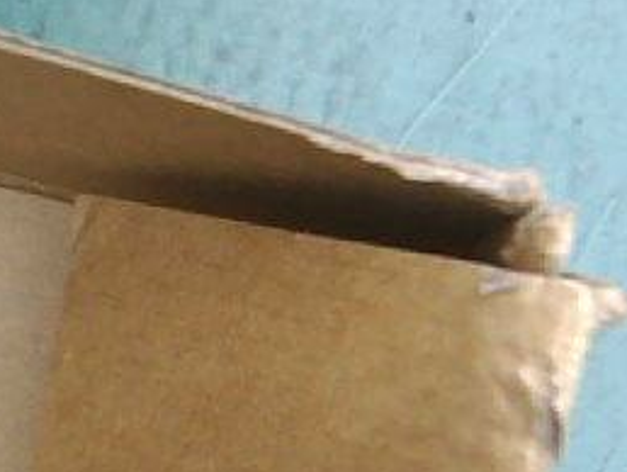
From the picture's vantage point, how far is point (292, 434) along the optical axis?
0.148 metres

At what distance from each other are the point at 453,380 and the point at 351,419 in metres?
0.016

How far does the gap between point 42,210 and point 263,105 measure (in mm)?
49

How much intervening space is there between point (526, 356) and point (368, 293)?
25 millimetres

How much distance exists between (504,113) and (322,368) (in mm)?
116

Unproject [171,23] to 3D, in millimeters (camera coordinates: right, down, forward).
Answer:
(-28, -42, 245)

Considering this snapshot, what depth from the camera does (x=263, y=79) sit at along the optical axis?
0.805ft

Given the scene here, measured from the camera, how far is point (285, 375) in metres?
0.152

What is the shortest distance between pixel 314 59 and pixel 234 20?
18 millimetres

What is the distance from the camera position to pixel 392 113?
0.247 metres

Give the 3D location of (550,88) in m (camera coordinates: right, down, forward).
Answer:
(0.049, -0.030, 0.249)

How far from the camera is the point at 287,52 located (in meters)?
0.246

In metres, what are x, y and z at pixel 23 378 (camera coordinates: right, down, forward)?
(-0.058, 0.028, 0.238)

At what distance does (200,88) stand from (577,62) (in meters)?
0.077

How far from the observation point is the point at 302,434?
0.147 metres

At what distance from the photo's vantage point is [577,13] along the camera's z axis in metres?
0.250

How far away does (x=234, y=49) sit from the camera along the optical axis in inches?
9.66

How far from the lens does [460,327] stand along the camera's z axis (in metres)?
0.132
